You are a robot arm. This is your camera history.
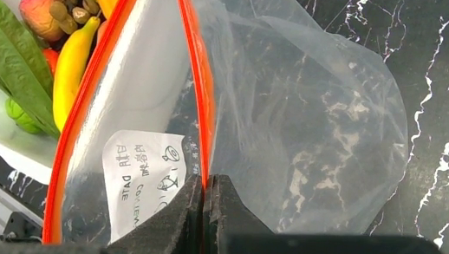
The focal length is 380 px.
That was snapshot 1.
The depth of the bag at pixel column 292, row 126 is 28.3cm.
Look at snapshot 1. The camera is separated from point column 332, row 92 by 27.8cm.
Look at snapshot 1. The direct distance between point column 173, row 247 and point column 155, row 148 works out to 10.1cm.
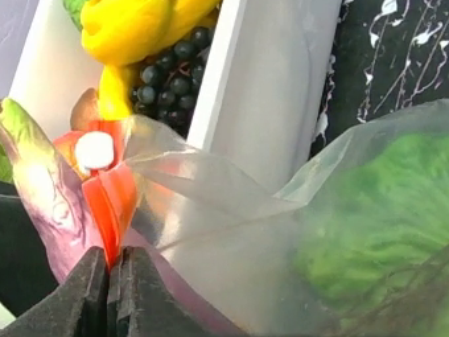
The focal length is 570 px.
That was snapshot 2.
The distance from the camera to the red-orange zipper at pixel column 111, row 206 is 13.8cm.
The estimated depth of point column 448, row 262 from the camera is 34.8cm.
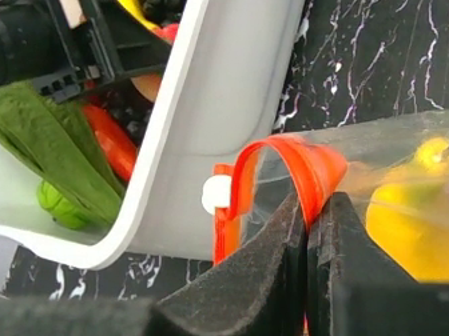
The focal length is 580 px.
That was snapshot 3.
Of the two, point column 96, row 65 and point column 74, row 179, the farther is point column 74, row 179.
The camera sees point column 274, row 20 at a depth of 51.3cm.
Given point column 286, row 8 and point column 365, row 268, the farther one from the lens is point column 286, row 8.
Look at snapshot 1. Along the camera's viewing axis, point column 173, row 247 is 7.7cm out.
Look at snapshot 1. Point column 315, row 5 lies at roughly 44.2cm from the camera.
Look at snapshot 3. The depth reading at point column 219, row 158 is 47.7cm.
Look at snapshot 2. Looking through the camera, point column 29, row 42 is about 59.0cm away.
